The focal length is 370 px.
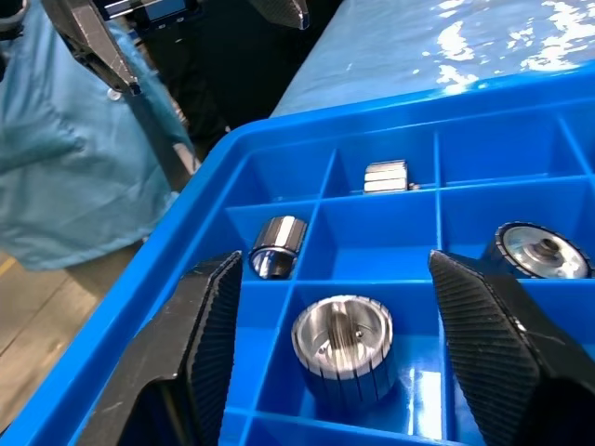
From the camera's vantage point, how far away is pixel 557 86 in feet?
0.509

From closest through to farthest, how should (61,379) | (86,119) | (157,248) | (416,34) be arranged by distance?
(61,379) < (157,248) < (416,34) < (86,119)

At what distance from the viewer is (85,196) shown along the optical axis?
25.66 inches

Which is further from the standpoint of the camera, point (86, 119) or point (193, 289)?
point (86, 119)

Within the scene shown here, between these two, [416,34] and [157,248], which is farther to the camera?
[416,34]

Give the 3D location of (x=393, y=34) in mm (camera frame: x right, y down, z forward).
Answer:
(126, -232, 442)

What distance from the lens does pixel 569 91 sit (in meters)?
0.155

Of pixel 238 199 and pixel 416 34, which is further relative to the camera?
pixel 416 34

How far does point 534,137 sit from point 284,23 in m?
0.124

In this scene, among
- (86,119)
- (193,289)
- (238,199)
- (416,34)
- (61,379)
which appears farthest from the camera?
(86,119)

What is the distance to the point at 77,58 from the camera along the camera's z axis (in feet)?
0.433

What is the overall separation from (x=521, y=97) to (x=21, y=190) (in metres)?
0.720

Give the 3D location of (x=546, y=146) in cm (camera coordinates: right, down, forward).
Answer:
(12.0, -3.7, 16.8)

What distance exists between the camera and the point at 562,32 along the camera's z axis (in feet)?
1.040

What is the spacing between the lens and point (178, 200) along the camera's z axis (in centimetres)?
18.2

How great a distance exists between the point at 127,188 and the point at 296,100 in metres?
0.438

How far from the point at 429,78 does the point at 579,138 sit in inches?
7.52

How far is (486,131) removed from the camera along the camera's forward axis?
0.172 metres

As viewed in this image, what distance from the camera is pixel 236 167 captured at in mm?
213

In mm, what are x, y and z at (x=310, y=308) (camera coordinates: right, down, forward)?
(8, 32, 140)

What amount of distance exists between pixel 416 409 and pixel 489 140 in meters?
0.126

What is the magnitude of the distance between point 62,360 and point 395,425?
4.60 inches

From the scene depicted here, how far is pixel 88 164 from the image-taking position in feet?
2.044
